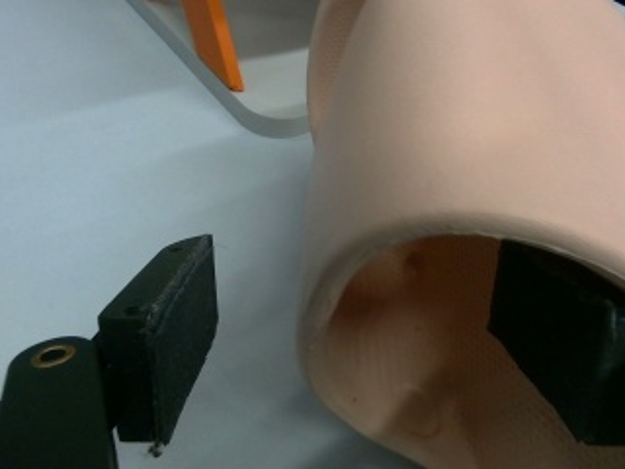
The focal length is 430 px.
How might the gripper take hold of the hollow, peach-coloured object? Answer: Close the jaws gently on its wall, with one jaw inside the opening.
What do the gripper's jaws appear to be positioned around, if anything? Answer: The rim of a hollow, peach-coloured object
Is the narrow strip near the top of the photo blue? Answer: No, it is orange.
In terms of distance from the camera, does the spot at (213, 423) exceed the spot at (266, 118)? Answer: no
